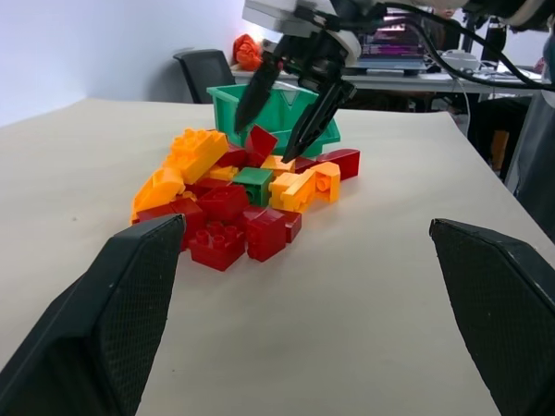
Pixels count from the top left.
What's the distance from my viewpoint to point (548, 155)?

~36.5 inches

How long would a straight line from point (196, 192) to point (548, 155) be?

~39.2 inches

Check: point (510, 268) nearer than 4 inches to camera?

yes

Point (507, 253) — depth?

~2.8 inches

